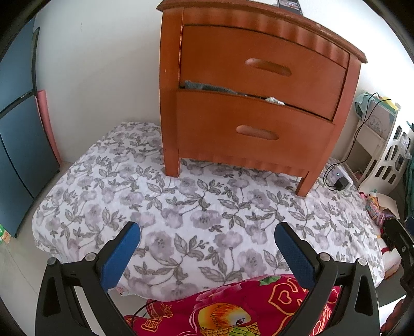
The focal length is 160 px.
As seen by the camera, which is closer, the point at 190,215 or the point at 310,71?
the point at 310,71

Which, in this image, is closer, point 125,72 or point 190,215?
point 190,215

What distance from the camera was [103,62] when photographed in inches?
20.97

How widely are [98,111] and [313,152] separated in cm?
107.6

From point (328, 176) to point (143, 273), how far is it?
2.289 feet

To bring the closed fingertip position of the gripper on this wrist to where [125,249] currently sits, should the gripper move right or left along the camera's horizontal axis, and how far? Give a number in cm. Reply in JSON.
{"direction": "left", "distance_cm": 5.3}

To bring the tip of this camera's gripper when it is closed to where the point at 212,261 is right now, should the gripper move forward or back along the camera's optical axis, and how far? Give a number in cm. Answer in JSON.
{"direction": "forward", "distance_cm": 16.5}

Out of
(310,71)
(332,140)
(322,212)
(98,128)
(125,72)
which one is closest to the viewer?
(310,71)

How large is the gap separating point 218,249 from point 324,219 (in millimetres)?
335

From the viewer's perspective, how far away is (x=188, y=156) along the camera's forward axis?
41.4cm

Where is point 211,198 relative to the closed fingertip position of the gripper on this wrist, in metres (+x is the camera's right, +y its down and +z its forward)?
(0.013, 0.023, 0.287)

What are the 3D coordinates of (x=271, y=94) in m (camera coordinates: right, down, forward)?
(0.137, -0.175, 0.284)

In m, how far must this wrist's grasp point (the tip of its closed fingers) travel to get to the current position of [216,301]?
0.14

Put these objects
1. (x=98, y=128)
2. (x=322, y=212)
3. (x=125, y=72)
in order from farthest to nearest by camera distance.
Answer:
(x=98, y=128) → (x=125, y=72) → (x=322, y=212)

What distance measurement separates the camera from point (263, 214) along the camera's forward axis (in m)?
0.39

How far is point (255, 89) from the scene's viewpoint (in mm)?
283

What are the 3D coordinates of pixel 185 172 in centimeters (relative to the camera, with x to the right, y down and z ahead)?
(-6.5, -1.4, 48.3)

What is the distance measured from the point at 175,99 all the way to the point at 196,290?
39.8 cm

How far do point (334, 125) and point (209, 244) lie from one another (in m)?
0.41

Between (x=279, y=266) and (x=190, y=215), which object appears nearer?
(x=279, y=266)

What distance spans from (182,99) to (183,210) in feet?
0.86

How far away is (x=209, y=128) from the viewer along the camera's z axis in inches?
13.70

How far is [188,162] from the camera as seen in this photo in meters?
0.52

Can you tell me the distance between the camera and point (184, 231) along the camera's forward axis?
344mm

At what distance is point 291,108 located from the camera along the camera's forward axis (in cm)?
28.2

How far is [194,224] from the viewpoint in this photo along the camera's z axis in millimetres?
358

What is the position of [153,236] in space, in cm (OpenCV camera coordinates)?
(-12.0, 13.3, 32.4)
